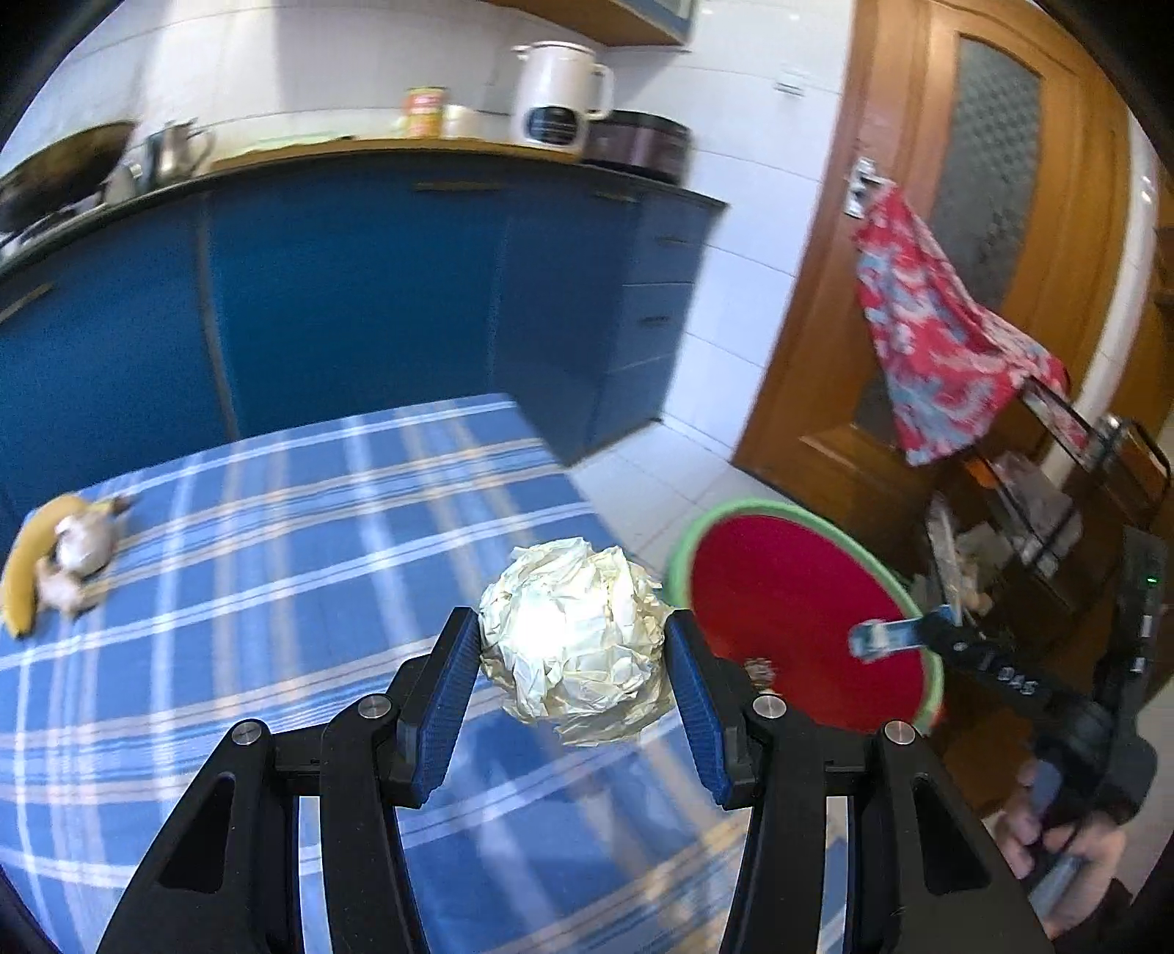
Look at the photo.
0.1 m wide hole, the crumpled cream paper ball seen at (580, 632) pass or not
Yes.
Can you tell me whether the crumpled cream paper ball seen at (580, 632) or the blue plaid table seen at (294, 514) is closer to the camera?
The crumpled cream paper ball.
